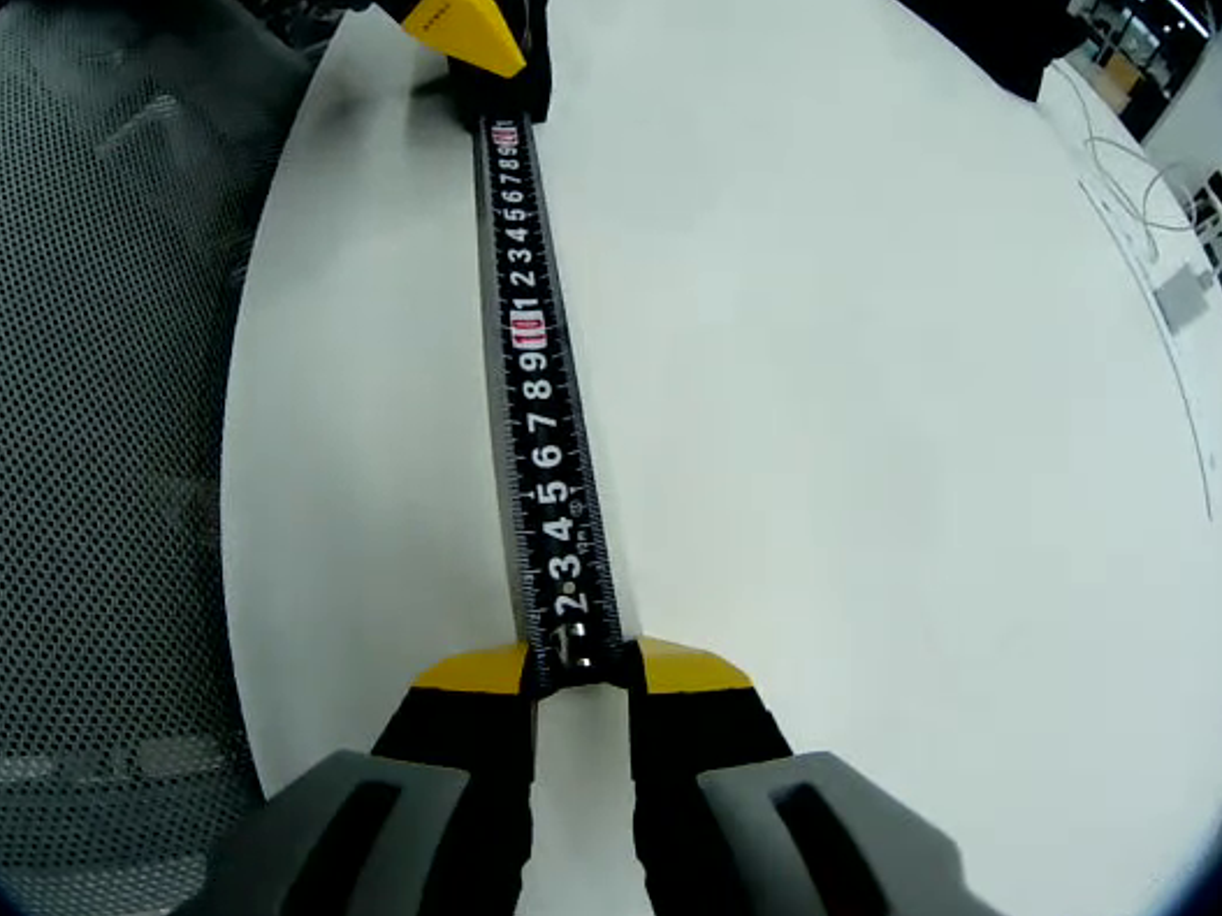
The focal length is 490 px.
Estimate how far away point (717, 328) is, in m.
0.161
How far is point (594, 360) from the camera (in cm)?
15.8
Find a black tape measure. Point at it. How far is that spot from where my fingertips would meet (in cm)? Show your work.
Where the fingertips would meet: at (583, 639), depth ≈ 12.5 cm
Black tape measure: at (546, 481), depth ≈ 13.0 cm
Ahead = object depth - fingertip depth = 13.0 - 12.5 = 0.5 cm
Right of the fingertips ≈ -1.0 cm
Down from the fingertips ≈ -4.4 cm
Total distance = sqrt(ahead^2 + right^2 + down^2) = sqrt(0.5^2 + (-1.0)^2 + (-4.4)^2) = 4.5 cm
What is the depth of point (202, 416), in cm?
16.5
